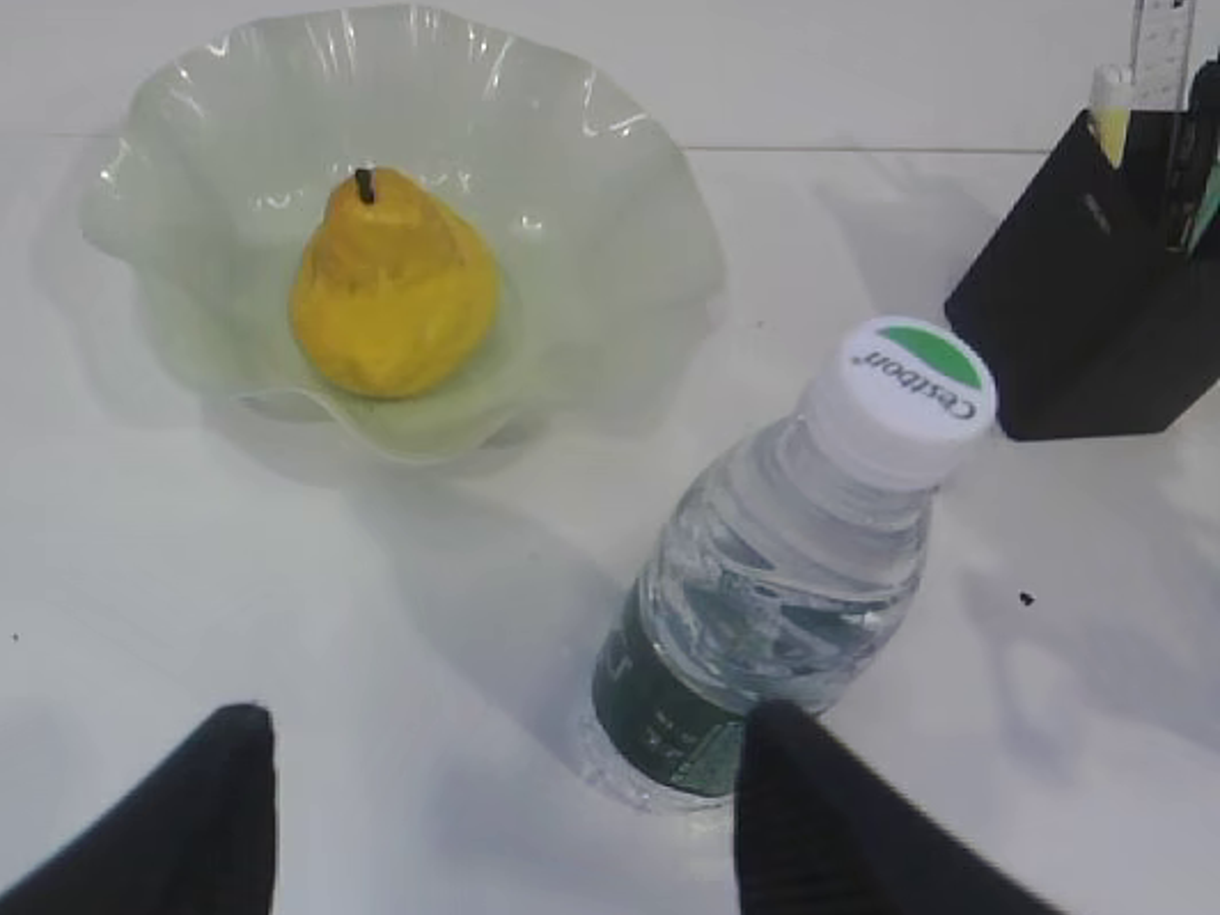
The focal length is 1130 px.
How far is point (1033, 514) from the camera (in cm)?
42.9
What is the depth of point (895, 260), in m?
0.50
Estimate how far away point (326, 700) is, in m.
0.35
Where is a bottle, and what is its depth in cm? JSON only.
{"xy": [783, 579], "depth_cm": 24.3}
